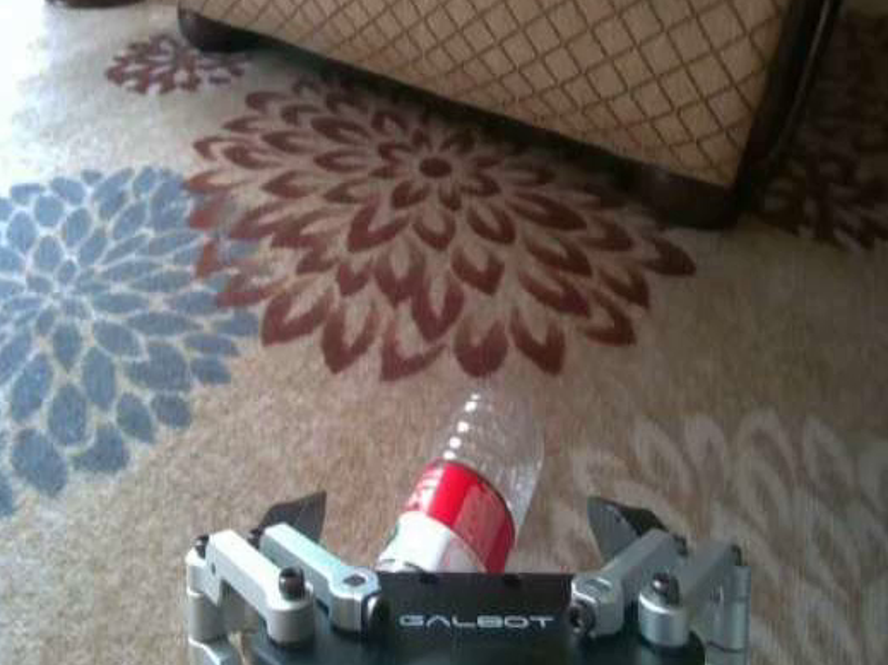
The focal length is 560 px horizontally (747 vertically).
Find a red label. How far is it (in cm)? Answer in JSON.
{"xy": [450, 491], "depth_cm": 30.8}
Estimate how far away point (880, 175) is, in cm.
69.0
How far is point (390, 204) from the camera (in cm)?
60.5
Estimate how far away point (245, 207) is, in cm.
59.2
